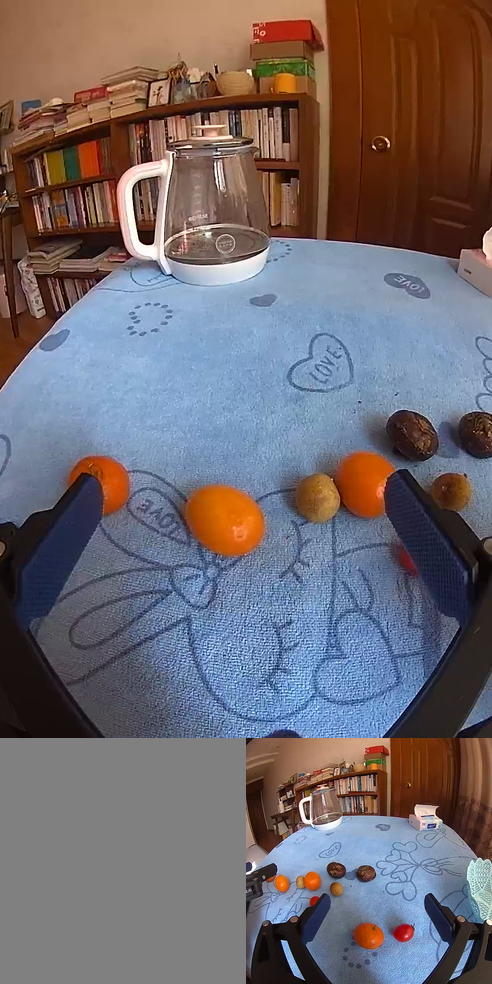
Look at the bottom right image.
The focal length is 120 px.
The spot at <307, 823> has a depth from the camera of 48.5 cm.
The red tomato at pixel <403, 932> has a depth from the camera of 12.7 cm.
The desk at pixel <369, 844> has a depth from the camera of 35.2 cm.
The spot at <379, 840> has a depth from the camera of 36.5 cm.
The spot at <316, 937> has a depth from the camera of 13.8 cm.
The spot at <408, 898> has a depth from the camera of 19.4 cm.
